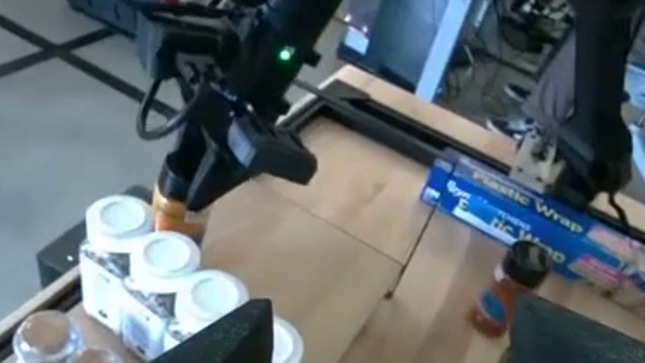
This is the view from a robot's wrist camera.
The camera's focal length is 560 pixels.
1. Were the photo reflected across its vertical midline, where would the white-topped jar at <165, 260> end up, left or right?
right
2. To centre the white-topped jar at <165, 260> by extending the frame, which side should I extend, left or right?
left
